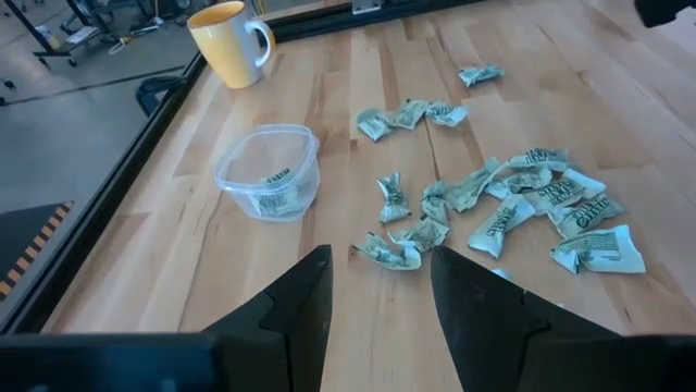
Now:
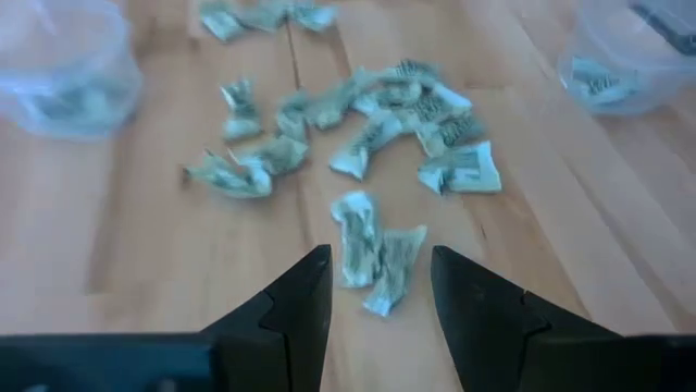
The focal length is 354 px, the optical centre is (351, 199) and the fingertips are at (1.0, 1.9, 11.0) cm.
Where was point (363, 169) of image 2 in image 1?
[499, 248]
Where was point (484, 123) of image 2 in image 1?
[621, 203]
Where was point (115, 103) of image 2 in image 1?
[302, 194]
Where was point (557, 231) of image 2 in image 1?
out of view
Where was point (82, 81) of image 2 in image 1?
[289, 183]
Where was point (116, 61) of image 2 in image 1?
[310, 167]
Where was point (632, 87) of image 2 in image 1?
out of view
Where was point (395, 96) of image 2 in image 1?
[526, 180]
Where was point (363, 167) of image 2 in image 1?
[499, 246]
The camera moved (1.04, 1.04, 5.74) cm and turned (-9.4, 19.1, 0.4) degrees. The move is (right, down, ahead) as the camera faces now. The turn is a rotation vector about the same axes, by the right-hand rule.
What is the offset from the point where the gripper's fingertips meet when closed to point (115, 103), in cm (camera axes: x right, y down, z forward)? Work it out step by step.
Same point in image 1: (302, 194)
Lens distortion: too large to triangulate
Estimated depth ≈ 24.0 cm
Right of the camera ≈ -16.2 cm
Down from the camera ≈ -6.6 cm
Offset = (right, down, depth) − fingertips = (-16.2, -6.6, 24.0) − (1.0, 1.9, 11.0) = (-17.2, -8.5, 13.0) cm
Between the fingers? no
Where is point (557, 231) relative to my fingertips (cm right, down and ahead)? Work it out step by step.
Same point in image 1: out of view, so can't triangulate
Estimated depth ≈ 21.7 cm
Right of the camera ≈ 12.8 cm
Down from the camera ≈ 2.0 cm
Offset = (right, down, depth) − fingertips = (12.8, 2.0, 21.7) − (1.0, 1.9, 11.0) = (11.8, 0.1, 10.7) cm
Between the fingers? no
